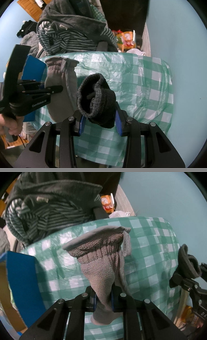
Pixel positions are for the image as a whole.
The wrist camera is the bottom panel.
Q1. depth of the spot at pixel (71, 220)
Give it in cm.
A1. 36.6 centimetres.

Q2. Q: distance between the spot at pixel (70, 194) and the spot at pixel (130, 197) (cm)?
A2. 56.2 centimetres.

Q3. how far away is the spot at pixel (126, 258) from the camera in this shot
Give it in cm.
A3. 20.2 centimetres.

Q4. Say the depth of the spot at pixel (104, 299). Give it in cm.
A4. 8.3 centimetres.

Q5. Determine whether the spot at pixel (67, 232) is located at a distance greater than 9 centimetres from the camera. Yes or no?
A5. Yes.

